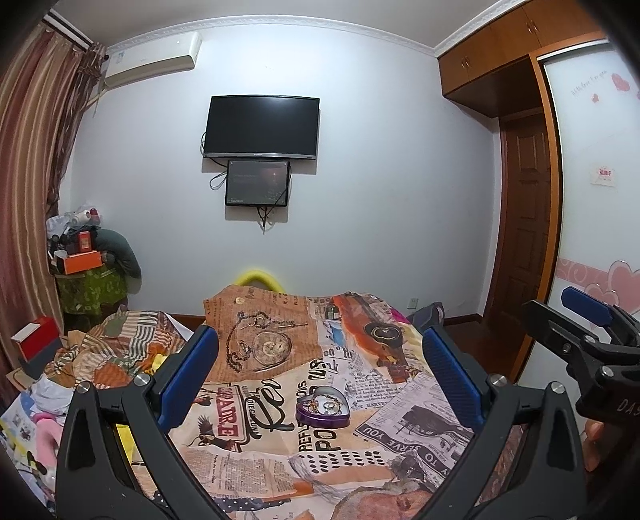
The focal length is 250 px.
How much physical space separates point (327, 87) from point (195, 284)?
5.492 feet

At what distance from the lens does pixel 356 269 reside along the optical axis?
175.5 centimetres

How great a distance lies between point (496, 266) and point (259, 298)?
2105mm

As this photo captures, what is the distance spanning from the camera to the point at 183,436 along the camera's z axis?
0.299 metres

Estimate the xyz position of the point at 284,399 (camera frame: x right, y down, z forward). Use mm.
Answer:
(-78, 309, 468)

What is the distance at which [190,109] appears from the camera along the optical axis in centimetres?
130.2

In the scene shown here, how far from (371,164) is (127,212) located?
1802 mm

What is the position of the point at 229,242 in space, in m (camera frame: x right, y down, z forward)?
(-0.599, -0.103, 1.552)

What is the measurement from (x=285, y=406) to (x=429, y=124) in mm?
2041

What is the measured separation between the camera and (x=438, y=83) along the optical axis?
1.552 meters

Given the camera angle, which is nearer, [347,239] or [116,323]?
[116,323]

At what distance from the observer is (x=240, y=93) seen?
1.348 meters

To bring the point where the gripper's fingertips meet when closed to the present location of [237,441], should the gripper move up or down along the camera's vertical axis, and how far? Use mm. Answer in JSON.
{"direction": "down", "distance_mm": 288}

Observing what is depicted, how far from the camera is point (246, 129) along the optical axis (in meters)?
1.353

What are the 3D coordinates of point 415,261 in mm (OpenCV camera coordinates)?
(743, 25, 1834)

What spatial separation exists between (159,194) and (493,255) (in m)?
2.821

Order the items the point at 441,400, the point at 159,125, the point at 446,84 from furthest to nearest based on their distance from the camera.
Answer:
1. the point at 446,84
2. the point at 159,125
3. the point at 441,400

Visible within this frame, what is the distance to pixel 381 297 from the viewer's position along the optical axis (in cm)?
184.4

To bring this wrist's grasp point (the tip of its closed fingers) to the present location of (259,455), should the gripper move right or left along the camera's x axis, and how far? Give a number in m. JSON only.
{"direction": "left", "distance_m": 0.098}

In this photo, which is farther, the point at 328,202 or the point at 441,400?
the point at 328,202

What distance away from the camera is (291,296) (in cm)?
106.0

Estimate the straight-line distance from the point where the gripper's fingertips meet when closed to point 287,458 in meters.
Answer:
0.337

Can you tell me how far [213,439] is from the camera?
30.6 centimetres

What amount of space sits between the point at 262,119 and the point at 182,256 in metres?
1.055

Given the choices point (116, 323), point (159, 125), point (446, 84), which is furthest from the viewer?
point (446, 84)

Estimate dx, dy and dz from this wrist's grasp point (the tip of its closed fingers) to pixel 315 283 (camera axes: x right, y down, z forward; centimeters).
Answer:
(-3.4, 14.2, 159.1)

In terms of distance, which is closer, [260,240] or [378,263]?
[260,240]
